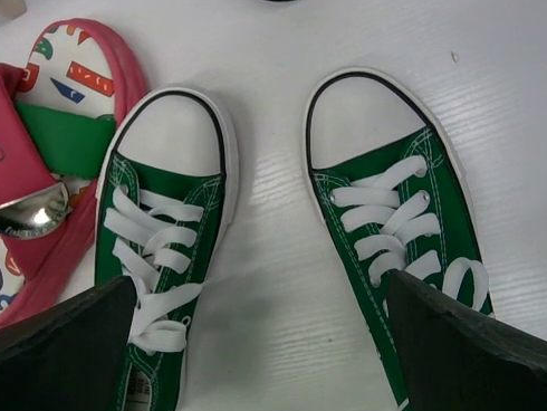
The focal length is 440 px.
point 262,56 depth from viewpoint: 31.9 cm
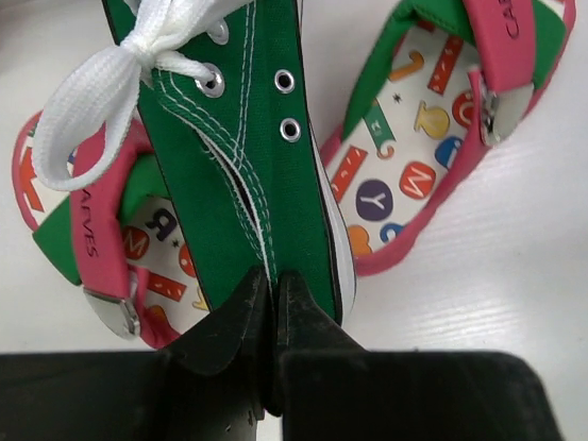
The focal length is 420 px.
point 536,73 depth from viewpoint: 24.4 cm
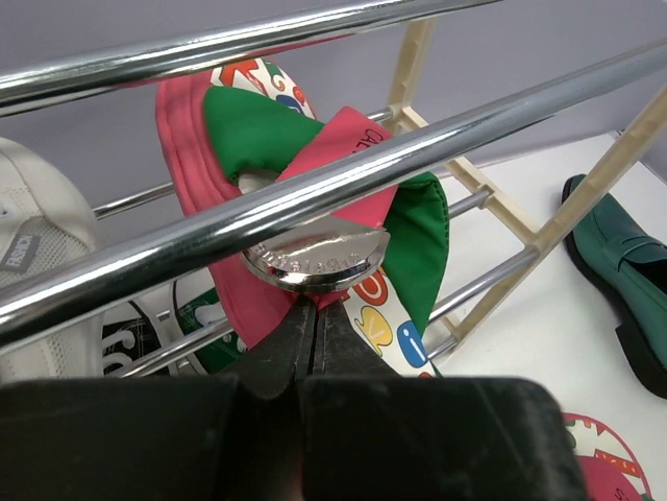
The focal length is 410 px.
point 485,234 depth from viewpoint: 54.9 cm
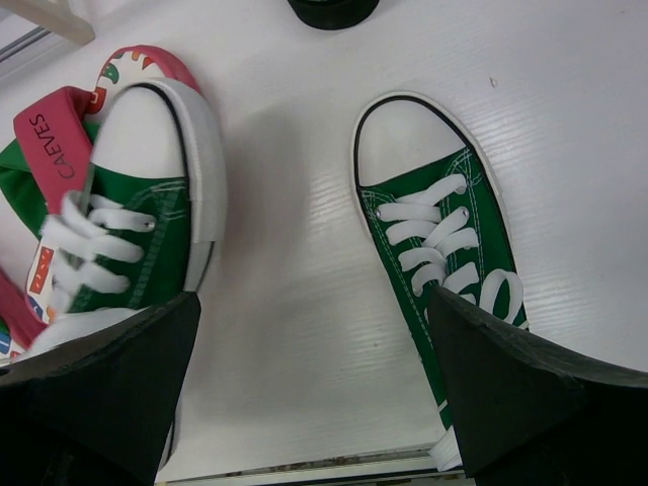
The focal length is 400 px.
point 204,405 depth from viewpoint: 35.6 cm
